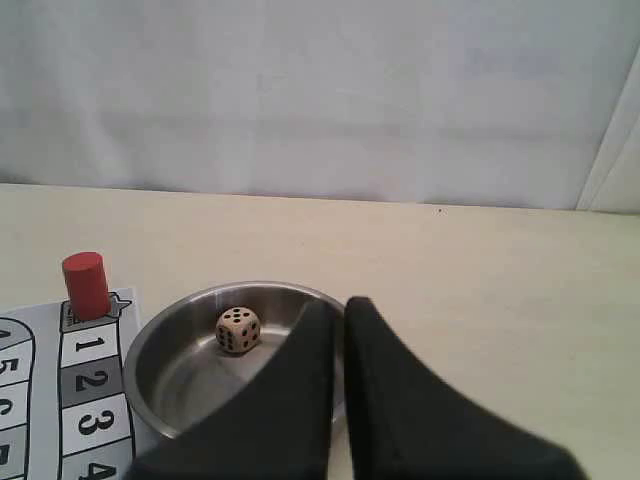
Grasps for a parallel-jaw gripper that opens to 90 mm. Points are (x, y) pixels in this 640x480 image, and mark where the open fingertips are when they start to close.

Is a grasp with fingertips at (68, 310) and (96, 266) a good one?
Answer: Yes

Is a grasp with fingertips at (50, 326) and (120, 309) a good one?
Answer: No

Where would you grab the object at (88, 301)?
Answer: [[54, 294], [118, 280]]

